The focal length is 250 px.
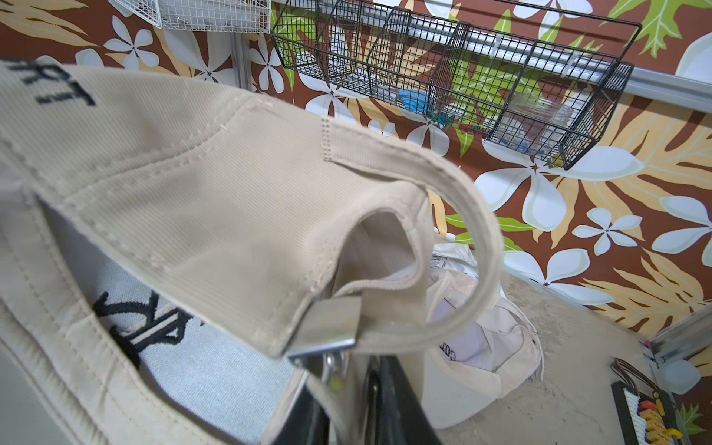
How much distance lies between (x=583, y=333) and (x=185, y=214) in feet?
2.263

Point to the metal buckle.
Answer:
(327, 327)

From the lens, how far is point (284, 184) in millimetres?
107

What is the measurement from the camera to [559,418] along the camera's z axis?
1.224ft

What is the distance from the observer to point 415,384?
0.085m

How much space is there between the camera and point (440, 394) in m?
0.370

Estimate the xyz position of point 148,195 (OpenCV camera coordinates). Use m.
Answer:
(-0.068, -0.008, 0.082)

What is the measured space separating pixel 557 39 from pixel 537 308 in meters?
0.464

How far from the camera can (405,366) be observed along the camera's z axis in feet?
0.265

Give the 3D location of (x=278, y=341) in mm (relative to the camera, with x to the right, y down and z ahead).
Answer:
(-21, 31, 69)

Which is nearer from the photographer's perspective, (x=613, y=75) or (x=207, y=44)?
(x=613, y=75)

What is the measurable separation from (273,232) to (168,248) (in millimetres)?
34

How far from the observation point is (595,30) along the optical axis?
0.382 m

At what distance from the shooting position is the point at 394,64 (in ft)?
1.805

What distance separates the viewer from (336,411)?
2.53 inches

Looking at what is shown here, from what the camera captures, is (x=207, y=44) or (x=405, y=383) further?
(x=207, y=44)

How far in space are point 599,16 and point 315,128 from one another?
1.611 feet

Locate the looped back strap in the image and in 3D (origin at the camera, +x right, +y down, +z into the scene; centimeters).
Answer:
(473,230), at (3.9, 0.3, 8.1)

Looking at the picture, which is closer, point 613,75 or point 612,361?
point 613,75
